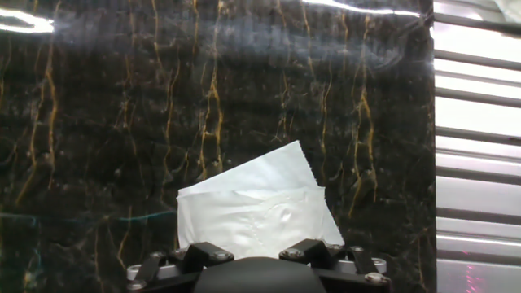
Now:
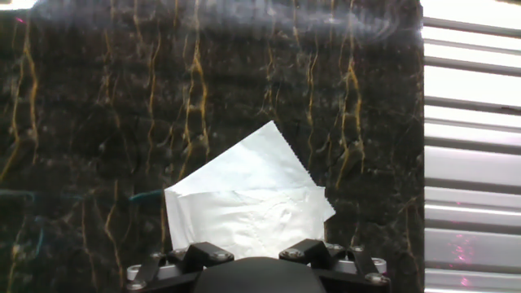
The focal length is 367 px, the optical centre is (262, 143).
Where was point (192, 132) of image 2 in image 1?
[207, 158]
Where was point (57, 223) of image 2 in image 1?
[70, 250]
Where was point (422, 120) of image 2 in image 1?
[434, 149]
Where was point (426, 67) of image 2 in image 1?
[436, 98]
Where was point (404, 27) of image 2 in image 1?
[415, 59]
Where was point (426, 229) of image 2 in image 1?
[438, 260]
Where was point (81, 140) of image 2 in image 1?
[97, 164]
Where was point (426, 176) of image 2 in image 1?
[438, 206]
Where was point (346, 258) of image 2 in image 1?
on the gripper
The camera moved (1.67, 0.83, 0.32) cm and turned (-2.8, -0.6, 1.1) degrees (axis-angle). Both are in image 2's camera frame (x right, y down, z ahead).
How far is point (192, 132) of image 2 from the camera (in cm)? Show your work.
Match in image 1: (207, 158)
Lens distortion: small
Without the rotation = (207, 158) rotated by (2.8, 0.6, -1.1) degrees = (211, 141)
Shift in x = 211 − 192 = 19 px
Pixels from centre = 211 − 262 = -51 px
Depth = (focal length × move right − pixels from centre × move ahead) ÷ shift = (367 × 1.67 − (-51) × 0.32) ÷ 19 = (612.89 − (-16.32)) ÷ 19 = 629.21 ÷ 19 = 33.1 cm
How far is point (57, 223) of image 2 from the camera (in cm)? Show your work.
Match in image 1: (70, 250)
Lens distortion: small
Without the rotation = (70, 250) rotated by (2.8, 0.6, -1.1) degrees = (79, 234)
Shift in x = 79 − 57 = 22 px
Pixels from centre = 79 − 262 = -183 px
Depth = (focal length × move right − pixels from centre × move ahead) ÷ shift = (367 × 1.67 − (-183) × 0.32) ÷ 22 = (612.89 − (-58.56)) ÷ 22 = 671.45 ÷ 22 = 30.5 cm
